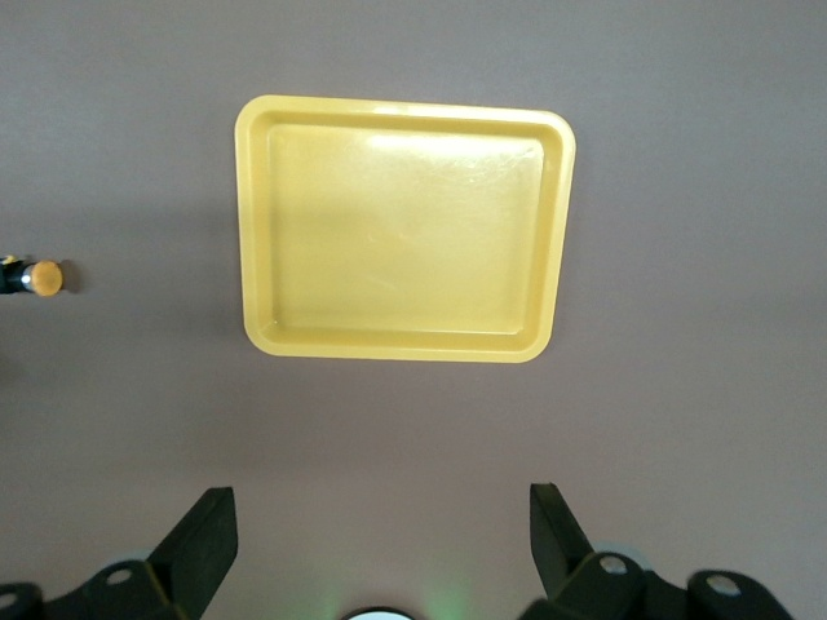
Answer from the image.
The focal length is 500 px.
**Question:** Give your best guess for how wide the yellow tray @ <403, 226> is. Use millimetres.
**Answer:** Close to 333 mm.

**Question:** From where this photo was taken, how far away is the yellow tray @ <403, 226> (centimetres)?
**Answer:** It's 53.5 cm away.

